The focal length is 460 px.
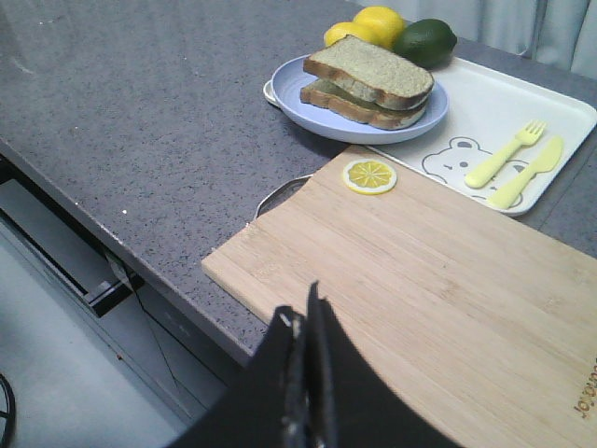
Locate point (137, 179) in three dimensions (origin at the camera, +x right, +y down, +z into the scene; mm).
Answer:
(-179, -38, 523)

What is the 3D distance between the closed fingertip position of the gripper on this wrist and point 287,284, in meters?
0.286

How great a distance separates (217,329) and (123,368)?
1016 mm

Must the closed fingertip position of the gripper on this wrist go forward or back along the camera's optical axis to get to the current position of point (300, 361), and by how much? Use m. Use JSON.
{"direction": "back", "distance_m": 0.028}

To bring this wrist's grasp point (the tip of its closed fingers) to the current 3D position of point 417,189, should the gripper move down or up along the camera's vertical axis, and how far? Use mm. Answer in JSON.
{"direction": "up", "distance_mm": 56}

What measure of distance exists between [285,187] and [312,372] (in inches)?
16.48

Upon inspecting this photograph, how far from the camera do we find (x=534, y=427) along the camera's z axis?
12.34 inches

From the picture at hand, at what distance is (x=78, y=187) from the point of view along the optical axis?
51.6 cm

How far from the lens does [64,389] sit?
1.228 metres

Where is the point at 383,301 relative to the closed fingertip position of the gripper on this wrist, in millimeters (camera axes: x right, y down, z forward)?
(71, 42, 270)

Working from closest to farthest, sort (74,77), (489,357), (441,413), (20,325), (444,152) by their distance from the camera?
(441,413) → (489,357) → (444,152) → (74,77) → (20,325)

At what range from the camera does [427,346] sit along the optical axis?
35.7 centimetres

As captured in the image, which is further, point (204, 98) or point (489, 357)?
point (204, 98)

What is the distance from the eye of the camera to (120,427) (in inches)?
45.52

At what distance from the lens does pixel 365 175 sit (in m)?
0.495

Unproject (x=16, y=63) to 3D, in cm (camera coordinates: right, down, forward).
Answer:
(-43.3, -23.3, 71.7)

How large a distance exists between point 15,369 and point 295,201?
46.75 inches

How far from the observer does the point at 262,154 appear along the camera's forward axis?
1.818ft

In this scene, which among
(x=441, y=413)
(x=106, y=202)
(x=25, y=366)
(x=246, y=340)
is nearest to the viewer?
(x=441, y=413)

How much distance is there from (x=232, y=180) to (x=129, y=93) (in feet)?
0.812

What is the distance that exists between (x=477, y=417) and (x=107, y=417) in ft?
3.645

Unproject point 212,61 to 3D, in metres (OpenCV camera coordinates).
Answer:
(-0.130, -0.237, 0.719)

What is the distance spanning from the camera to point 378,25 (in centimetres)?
67.8

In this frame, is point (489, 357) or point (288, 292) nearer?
point (489, 357)

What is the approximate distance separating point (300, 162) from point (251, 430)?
487mm

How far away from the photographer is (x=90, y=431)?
1.148 metres
